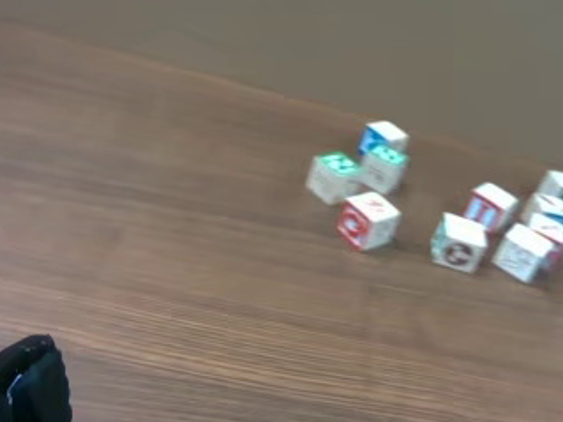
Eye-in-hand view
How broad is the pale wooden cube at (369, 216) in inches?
About 1.7 inches across.
